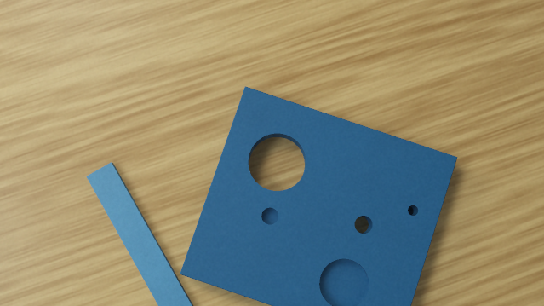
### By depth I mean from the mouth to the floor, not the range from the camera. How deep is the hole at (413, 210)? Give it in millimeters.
Around 12 mm.

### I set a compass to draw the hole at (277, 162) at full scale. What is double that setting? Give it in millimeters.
Around 43 mm.

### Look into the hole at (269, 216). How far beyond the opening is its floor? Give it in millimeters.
Around 5 mm.

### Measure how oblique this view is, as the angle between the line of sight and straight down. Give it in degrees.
Around 8 deg.

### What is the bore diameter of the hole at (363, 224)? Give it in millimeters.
Around 13 mm.

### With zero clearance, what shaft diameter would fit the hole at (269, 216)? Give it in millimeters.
Around 12 mm.

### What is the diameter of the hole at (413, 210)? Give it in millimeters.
Around 8 mm.

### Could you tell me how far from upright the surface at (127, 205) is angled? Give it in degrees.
Around 90 deg.

